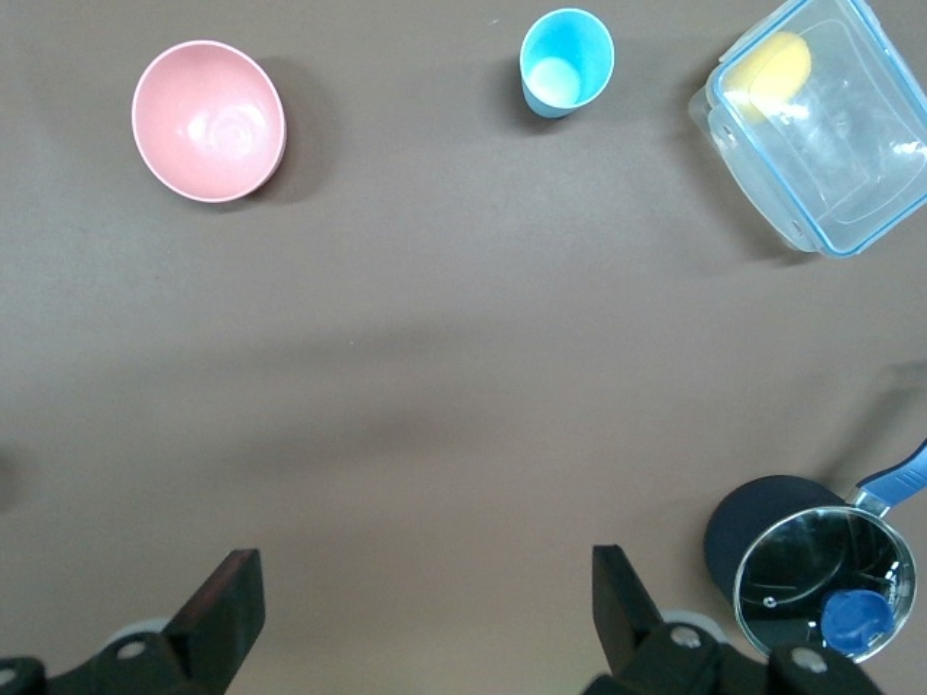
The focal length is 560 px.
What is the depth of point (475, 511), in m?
0.605
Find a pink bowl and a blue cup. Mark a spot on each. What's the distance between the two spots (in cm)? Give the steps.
Pink bowl: pixel (207, 109), depth ≈ 51.7 cm
Blue cup: pixel (568, 49), depth ≈ 49.9 cm
Gap in the image plane ≈ 33.5 cm
Depth gap = 51.7 - 49.9 = 1.8 cm
Distance = sqrt(gap in the image plane^2 + depth gap^2) = sqrt(33.5^2 + 1.8^2) = 33.5 cm
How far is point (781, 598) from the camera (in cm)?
58.5
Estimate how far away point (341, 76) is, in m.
0.527
